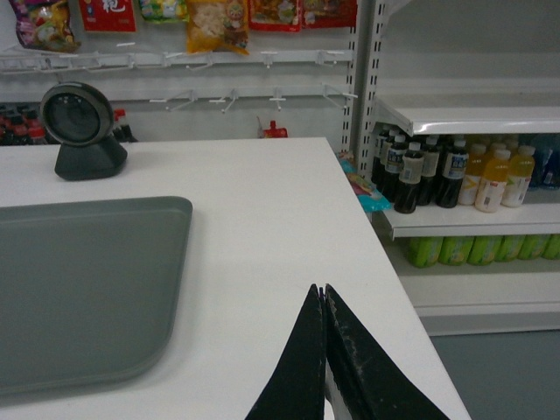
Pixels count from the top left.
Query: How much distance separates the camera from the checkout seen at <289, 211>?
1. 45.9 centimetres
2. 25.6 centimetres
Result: 1. 45.9 centimetres
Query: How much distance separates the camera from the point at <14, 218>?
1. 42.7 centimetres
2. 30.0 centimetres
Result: 1. 42.7 centimetres
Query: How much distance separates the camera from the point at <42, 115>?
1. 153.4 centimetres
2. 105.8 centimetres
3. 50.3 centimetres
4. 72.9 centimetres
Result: 3. 50.3 centimetres
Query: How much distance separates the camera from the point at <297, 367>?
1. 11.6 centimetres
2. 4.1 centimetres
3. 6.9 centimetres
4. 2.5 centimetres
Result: 3. 6.9 centimetres
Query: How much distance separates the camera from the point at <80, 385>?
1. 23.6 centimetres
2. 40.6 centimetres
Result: 1. 23.6 centimetres
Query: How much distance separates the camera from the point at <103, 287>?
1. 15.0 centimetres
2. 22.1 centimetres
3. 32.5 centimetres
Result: 3. 32.5 centimetres
